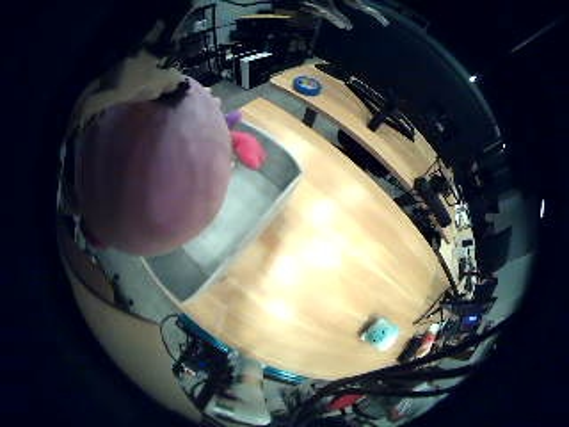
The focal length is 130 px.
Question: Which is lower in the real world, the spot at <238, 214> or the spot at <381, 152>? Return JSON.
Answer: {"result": "spot at <238, 214>"}

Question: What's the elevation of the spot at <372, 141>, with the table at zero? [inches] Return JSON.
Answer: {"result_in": 2.4}

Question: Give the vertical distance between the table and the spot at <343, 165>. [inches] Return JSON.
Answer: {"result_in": 0.0}

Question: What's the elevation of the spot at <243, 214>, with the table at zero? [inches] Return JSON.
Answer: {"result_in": 0.7}

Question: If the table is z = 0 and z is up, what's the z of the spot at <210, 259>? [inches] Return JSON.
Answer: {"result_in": 0.7}

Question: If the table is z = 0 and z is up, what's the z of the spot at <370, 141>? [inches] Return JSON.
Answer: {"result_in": 2.4}

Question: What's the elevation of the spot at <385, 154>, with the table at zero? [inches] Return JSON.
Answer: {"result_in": 2.5}

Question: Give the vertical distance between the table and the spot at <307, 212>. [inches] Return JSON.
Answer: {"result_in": 0.0}

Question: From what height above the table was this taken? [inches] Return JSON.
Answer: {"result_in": 14.5}

